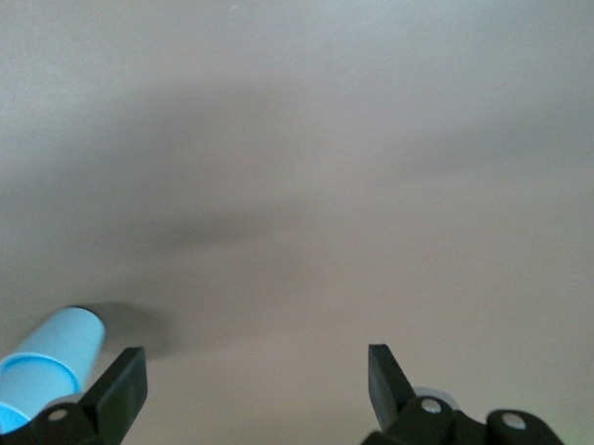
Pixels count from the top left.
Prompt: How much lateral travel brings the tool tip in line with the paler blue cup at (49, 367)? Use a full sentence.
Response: The left/right displacement of the paler blue cup at (49, 367) relative to the tool tip is 19.4 centimeters to the left.

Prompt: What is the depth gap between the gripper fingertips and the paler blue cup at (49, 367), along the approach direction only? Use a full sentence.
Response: Projected onto the approach axis, the distance from the fingertips to the paler blue cup at (49, 367) comes to 15.6 centimeters.

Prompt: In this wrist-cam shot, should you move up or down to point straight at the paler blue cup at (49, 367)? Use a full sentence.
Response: In the wrist camera frame, the gripper points at the paler blue cup at (49, 367) by going down.

